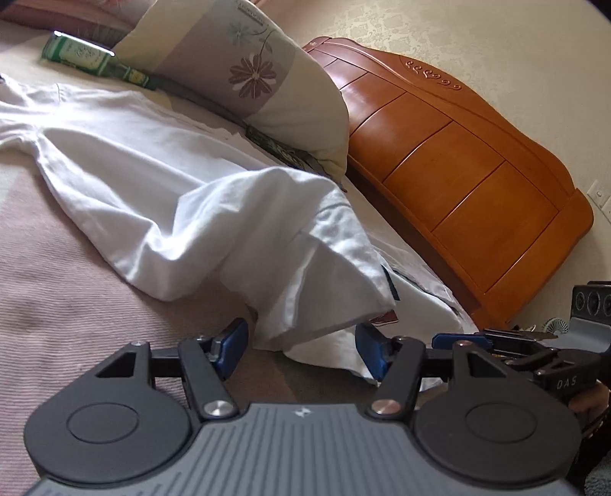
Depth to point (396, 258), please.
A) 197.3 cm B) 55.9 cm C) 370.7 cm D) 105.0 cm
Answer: B
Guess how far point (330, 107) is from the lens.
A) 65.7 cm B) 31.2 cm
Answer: A
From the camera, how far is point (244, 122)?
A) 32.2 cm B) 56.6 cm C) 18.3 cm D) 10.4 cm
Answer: B
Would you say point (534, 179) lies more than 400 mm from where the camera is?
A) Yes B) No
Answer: A
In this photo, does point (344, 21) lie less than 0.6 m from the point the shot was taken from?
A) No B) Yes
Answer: A
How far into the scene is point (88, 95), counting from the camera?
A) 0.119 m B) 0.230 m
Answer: B
